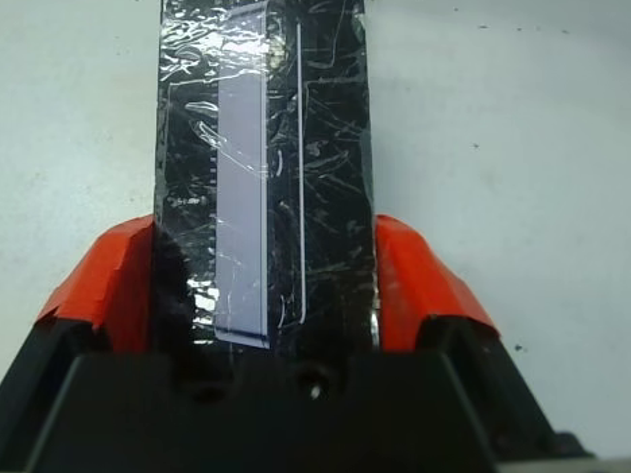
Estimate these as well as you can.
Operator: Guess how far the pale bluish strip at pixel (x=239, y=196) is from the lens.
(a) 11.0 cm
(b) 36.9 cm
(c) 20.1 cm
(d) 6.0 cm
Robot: (a) 11.0 cm
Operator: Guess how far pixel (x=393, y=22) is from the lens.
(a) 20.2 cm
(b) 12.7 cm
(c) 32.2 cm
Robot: (a) 20.2 cm
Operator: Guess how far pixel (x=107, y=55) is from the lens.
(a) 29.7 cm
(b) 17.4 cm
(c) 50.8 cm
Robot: (b) 17.4 cm
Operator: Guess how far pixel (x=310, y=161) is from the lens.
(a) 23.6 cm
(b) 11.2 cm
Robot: (b) 11.2 cm
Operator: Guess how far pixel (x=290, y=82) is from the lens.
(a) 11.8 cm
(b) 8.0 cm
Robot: (a) 11.8 cm
